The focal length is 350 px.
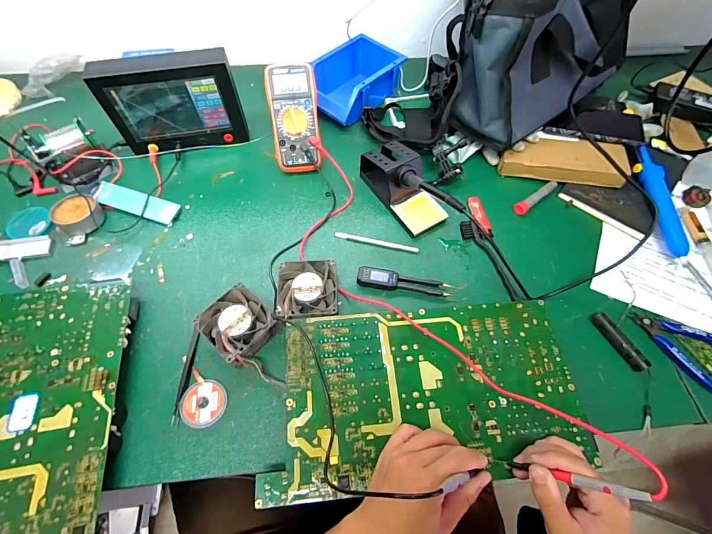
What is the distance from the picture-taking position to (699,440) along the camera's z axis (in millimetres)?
1102

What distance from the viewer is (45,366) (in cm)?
41.3

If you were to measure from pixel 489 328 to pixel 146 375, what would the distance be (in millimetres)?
446

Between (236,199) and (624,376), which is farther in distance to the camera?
(236,199)

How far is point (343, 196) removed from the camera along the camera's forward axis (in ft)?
1.968

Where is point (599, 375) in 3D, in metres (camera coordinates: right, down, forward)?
(0.320, 0.142, 0.453)

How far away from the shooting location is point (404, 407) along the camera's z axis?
0.396 meters

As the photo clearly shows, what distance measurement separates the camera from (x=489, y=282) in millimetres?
519

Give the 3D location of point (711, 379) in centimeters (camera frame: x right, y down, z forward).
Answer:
(45.5, 14.4, 44.3)

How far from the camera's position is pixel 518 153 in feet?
1.994

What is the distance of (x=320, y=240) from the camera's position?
55.0cm

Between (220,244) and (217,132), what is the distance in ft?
0.741

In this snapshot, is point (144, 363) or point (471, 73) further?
point (471, 73)

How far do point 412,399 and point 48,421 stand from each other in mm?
409

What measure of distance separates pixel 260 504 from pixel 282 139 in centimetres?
52.1

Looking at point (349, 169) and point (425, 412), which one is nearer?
point (425, 412)

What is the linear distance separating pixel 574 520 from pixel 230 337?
40.3 centimetres

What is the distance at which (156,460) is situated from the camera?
1.299 ft

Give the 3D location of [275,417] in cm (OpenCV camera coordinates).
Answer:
(-9.9, 18.4, 42.1)

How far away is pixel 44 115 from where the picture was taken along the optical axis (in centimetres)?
68.4

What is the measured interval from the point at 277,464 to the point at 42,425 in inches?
10.28

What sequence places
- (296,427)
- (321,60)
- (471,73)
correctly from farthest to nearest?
(321,60) > (471,73) > (296,427)

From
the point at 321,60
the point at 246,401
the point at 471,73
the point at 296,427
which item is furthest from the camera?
the point at 321,60
